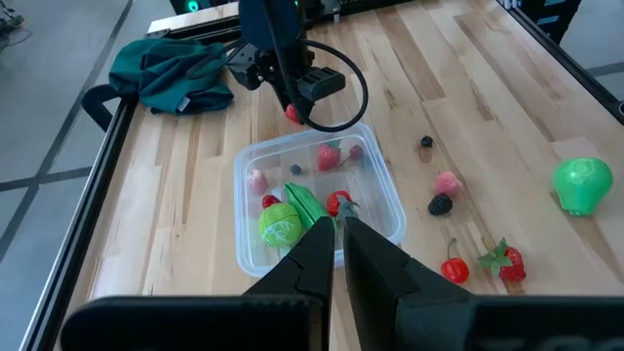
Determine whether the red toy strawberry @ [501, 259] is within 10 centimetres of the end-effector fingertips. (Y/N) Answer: N
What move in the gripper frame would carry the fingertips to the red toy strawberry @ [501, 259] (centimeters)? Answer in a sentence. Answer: The TCP reaches the red toy strawberry @ [501, 259] after a tool-frame translation of 17.8 centimetres right, 13.0 centimetres down and 17.3 centimetres forward.
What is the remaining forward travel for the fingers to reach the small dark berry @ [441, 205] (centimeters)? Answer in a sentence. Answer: The approach-axis offset between the TCP and the small dark berry @ [441, 205] is 23.9 centimetres.
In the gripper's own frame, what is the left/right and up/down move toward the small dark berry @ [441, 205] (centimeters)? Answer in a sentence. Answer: In gripper coordinates, pointing the fingers straight at the small dark berry @ [441, 205] calls for a shift of 13.7 centimetres right and 9.9 centimetres down.
